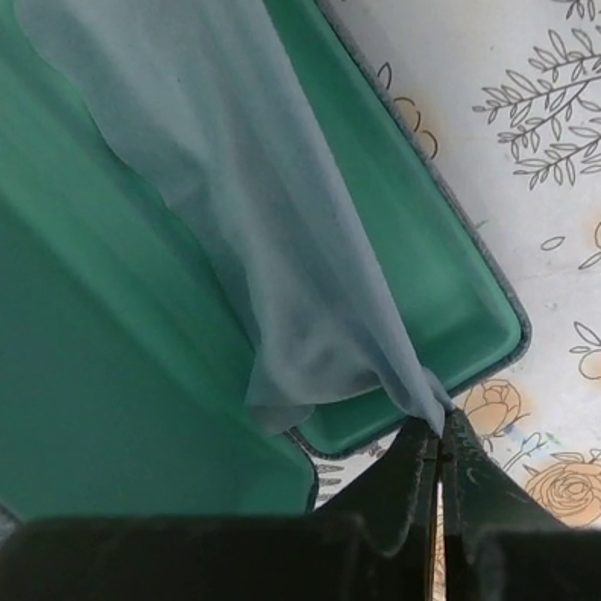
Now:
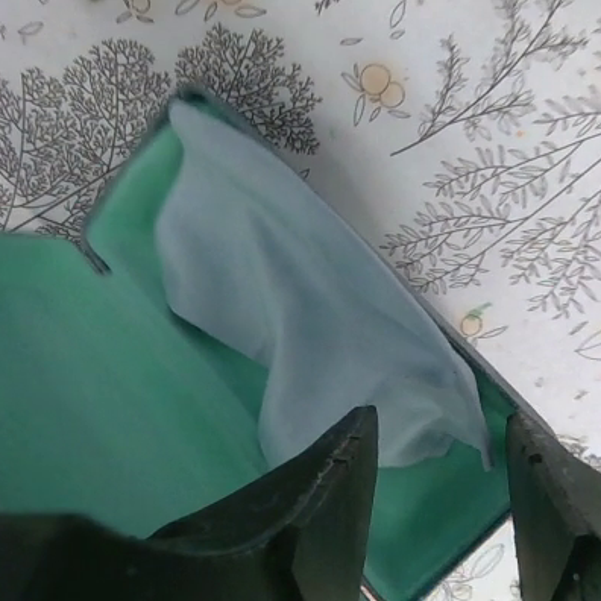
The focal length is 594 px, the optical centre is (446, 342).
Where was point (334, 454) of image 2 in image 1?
on the gripper
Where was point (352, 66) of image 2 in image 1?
out of view
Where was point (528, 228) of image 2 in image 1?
out of view
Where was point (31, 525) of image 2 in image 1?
on the gripper
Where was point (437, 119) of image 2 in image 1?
out of view
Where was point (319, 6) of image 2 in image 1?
out of view
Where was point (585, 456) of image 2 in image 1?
out of view
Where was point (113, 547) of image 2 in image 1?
on the gripper
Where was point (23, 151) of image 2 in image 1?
out of view
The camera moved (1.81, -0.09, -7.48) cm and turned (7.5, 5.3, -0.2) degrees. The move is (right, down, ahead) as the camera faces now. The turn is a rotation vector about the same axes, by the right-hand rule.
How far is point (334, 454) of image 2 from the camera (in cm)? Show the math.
Match in image 1: it moves with the camera, so can't triangulate
Estimated depth ≈ 10.7 cm
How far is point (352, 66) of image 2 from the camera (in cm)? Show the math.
Match in image 1: out of view, so can't triangulate
Estimated depth ≈ 19.9 cm
